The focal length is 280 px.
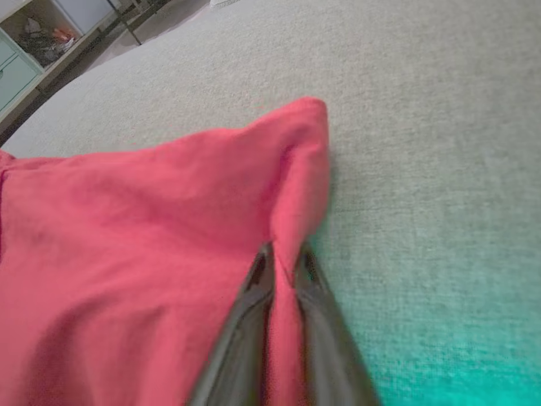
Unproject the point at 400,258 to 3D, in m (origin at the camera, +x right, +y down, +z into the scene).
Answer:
(0.041, 0.018, 0.086)

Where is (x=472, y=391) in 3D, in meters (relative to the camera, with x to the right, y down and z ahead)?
(0.050, 0.047, 0.065)

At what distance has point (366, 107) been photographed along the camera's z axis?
0.396ft

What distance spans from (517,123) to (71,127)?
0.325 meters

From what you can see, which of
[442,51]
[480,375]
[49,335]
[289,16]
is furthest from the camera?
[289,16]

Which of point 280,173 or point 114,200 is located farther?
point 114,200

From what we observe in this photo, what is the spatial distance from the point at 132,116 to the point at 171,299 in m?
0.172

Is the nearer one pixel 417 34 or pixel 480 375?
pixel 480 375

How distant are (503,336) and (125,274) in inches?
4.49

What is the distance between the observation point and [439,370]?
70 millimetres

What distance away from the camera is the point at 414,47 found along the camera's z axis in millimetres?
129

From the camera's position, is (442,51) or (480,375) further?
(442,51)

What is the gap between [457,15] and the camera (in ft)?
0.426

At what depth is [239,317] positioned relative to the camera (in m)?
0.068

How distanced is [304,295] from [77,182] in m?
0.120

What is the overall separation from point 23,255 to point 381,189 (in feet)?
0.502

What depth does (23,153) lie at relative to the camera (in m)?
0.289

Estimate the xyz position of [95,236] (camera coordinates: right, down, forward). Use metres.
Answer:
(-0.070, 0.013, 0.113)

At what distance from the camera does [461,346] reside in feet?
0.231

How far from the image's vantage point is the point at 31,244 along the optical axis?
0.404 ft

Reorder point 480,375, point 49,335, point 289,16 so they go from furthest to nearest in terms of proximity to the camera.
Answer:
point 289,16, point 49,335, point 480,375

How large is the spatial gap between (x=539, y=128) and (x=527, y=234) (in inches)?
1.54

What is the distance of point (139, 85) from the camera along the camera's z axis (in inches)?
9.74
